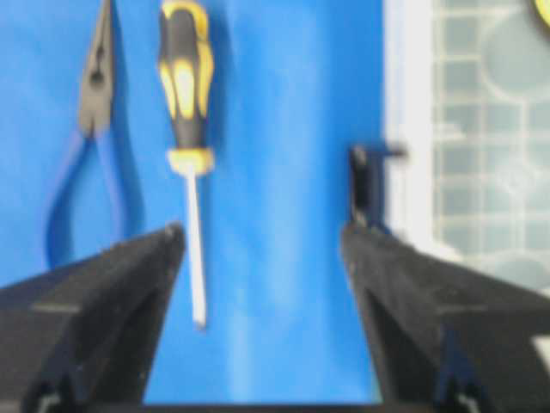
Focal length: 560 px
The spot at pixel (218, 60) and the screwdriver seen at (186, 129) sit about 46 mm from each other.
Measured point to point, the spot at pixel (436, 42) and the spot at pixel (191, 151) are 148 mm apart.
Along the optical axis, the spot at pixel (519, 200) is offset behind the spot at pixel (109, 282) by 217 mm.
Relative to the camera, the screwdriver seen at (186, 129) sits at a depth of 283 mm.
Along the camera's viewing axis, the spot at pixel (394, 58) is 300 mm out.
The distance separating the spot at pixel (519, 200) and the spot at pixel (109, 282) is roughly 278 mm.
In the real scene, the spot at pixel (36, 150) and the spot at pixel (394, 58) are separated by 200 mm, point to point.
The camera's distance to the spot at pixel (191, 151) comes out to 284 mm.
